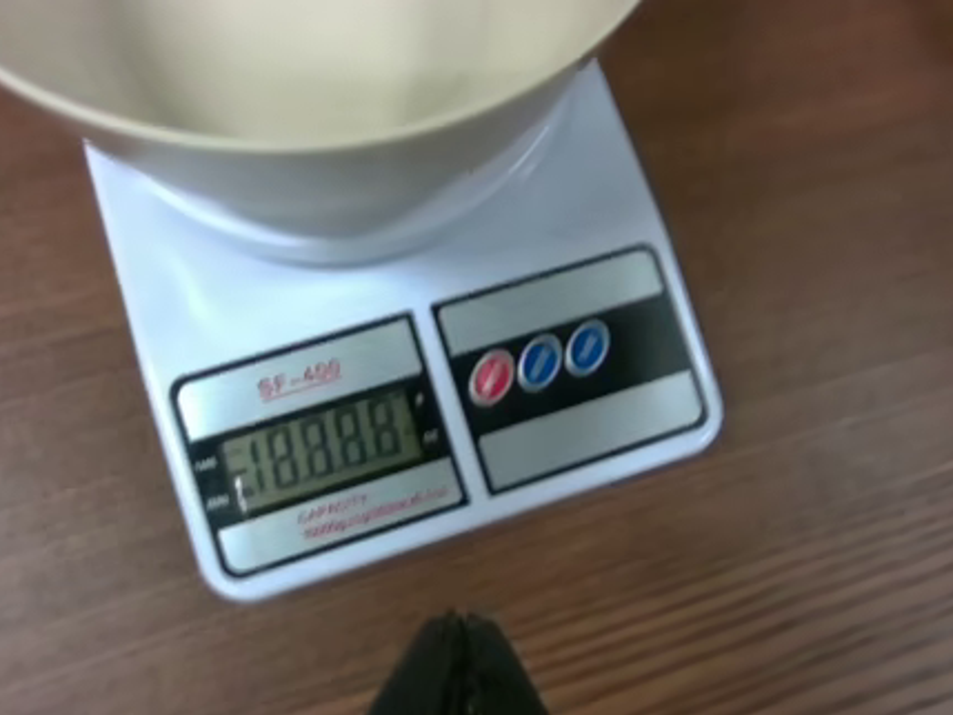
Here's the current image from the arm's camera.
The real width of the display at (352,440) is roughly 2.1 centimetres.
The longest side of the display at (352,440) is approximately 5.1 centimetres.
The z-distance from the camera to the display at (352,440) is 19.4 centimetres.
